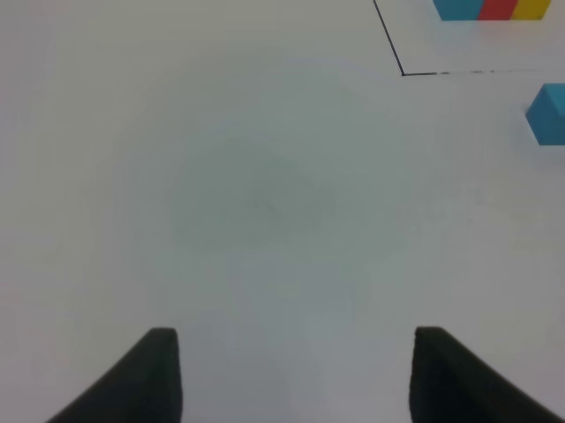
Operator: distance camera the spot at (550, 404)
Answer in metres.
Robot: approx. 0.361 m
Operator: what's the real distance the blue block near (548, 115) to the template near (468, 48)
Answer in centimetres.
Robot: approx. 12.6 cm
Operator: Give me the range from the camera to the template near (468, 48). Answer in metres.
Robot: approx. 0.582 m
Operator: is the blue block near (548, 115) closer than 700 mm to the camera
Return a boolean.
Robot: true
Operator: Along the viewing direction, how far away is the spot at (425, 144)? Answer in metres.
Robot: approx. 0.494 m
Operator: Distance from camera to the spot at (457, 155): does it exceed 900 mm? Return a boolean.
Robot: false
